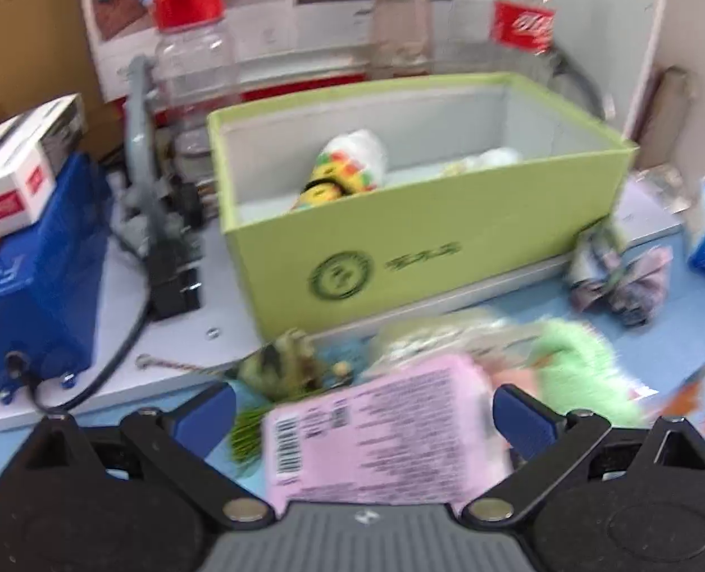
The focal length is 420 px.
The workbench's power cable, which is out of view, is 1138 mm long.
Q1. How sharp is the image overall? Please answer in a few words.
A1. Somewhat blurry

Q2. How far does the green fluffy cloth at (577,362) lie from the point of view of this shot, in centimeters? Roughly is fine.
A2. About 18 cm

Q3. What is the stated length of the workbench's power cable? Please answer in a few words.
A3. 1138 mm

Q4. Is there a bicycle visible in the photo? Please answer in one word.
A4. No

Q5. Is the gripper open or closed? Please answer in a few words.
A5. The gripper is open

